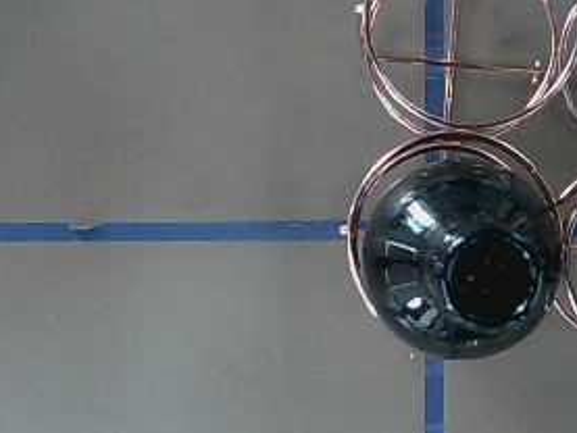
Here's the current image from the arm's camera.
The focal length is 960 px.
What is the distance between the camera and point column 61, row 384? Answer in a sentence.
Looking through the camera, point column 61, row 384 is about 51.5cm away.
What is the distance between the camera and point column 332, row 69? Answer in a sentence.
Looking through the camera, point column 332, row 69 is about 49.8cm away.
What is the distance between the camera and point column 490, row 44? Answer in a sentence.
Looking through the camera, point column 490, row 44 is about 48.9cm away.
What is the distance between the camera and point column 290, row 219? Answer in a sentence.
Looking through the camera, point column 290, row 219 is about 50.1cm away.
